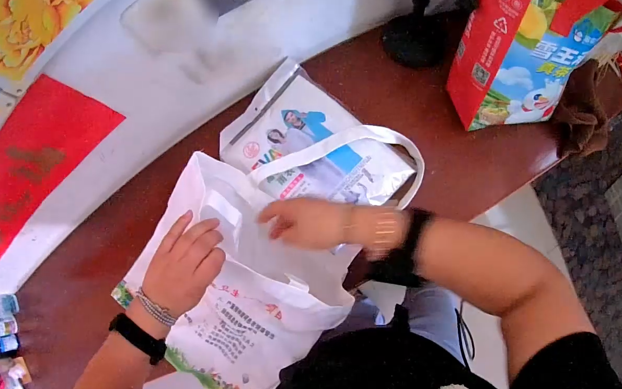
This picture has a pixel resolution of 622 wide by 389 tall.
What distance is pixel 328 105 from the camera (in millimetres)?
478

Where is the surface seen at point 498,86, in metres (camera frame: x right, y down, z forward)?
(0.238, -0.144, 0.345)

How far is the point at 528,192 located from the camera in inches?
52.45

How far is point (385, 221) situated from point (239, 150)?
284mm

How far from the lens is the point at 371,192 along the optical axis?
452mm

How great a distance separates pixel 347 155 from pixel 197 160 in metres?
0.21

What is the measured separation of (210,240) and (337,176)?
0.20 metres

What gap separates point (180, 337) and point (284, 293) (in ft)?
0.91

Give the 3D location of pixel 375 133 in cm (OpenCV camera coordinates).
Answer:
(9.5, -9.1, 46.2)

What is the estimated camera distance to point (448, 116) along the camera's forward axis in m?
0.48

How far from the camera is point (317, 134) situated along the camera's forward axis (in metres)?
0.47

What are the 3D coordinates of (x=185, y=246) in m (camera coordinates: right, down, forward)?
(-0.133, 0.053, 0.320)

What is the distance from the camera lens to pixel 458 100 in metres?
0.43

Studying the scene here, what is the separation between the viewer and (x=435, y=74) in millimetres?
513

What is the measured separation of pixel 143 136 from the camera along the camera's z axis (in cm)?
47.9

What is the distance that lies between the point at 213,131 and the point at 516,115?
20.82 inches

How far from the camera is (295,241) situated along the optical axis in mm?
376
